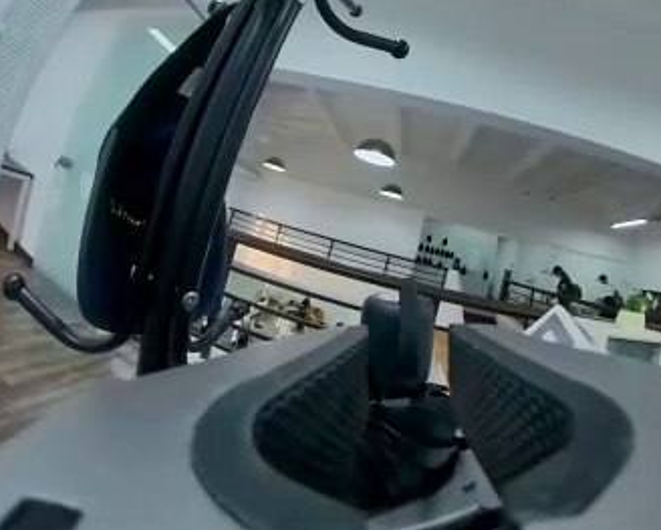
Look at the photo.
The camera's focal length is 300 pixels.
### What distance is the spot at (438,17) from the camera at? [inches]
Around 58.4 in.

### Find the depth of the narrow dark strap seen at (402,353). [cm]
The camera is 16.1 cm from the narrow dark strap seen at (402,353).

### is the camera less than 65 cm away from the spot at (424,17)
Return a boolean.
False

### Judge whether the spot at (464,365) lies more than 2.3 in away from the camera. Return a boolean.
True

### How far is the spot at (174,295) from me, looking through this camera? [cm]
22.0 cm from the camera.

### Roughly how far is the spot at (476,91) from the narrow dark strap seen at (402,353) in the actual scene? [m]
My estimate is 1.919 m.

